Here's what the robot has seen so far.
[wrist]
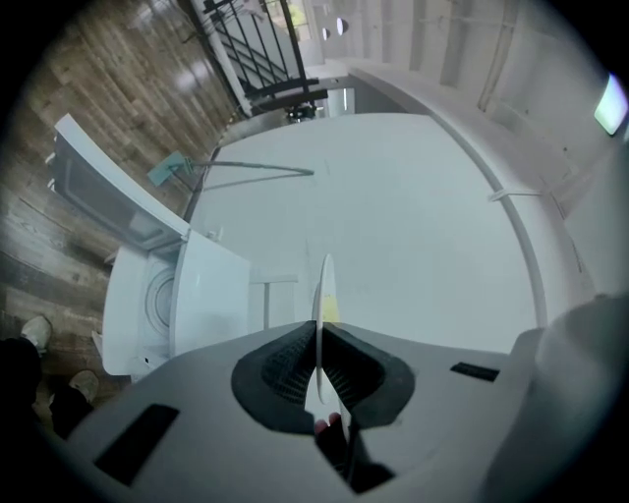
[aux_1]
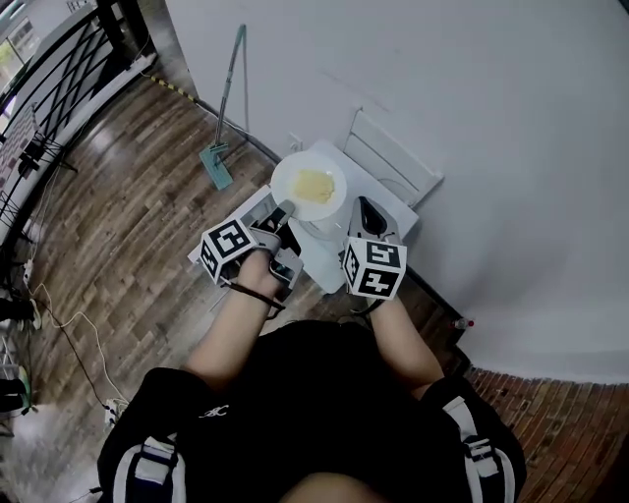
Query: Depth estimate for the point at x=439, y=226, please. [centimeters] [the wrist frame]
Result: Roughly 54.0 cm
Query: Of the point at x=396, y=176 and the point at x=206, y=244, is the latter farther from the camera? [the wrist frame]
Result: No
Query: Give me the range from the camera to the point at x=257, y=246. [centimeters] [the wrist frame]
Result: Roughly 63.2 cm
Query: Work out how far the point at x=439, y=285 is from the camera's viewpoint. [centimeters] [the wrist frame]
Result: Roughly 46.0 cm
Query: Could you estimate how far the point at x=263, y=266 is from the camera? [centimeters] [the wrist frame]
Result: Roughly 58.9 cm
